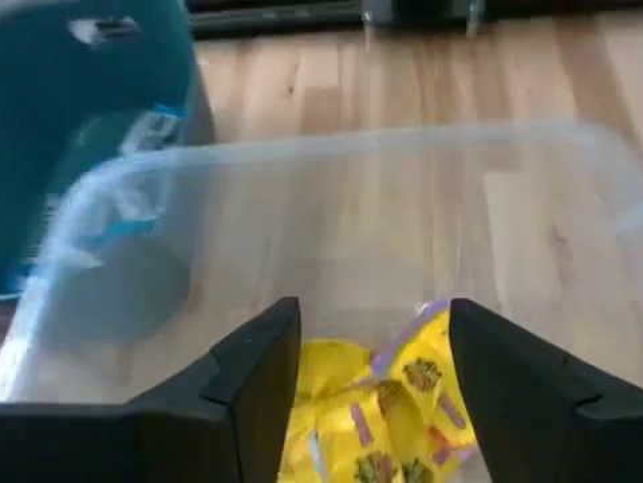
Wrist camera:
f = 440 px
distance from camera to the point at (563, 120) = 14.6 inches.
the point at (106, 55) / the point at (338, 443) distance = 15.0 inches.
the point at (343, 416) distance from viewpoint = 10.0 inches.
